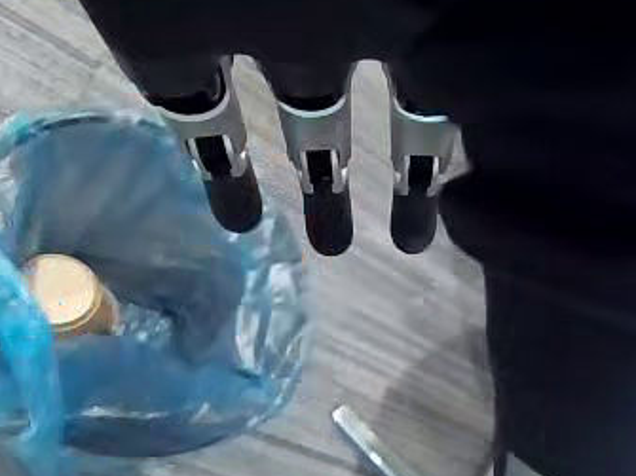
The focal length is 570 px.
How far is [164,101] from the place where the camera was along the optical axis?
5.21 inches

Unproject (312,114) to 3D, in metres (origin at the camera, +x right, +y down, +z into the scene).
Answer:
(0.000, -0.028, 0.144)

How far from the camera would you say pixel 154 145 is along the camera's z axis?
1.485ft

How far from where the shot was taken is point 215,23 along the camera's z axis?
83 millimetres

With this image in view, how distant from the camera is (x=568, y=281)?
0.05 m

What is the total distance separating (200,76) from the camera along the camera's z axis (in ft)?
0.37

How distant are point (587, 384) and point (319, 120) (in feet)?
0.35

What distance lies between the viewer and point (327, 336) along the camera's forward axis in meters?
0.71

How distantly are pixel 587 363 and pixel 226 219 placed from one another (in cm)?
14.2

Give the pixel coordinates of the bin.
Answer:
(177,323)

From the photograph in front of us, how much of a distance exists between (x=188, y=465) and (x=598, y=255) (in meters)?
0.64

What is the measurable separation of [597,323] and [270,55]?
0.192 feet

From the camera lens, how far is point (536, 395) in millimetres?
56

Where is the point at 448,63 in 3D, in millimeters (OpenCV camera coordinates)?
(13, -17, 57)

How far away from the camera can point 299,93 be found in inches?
5.18
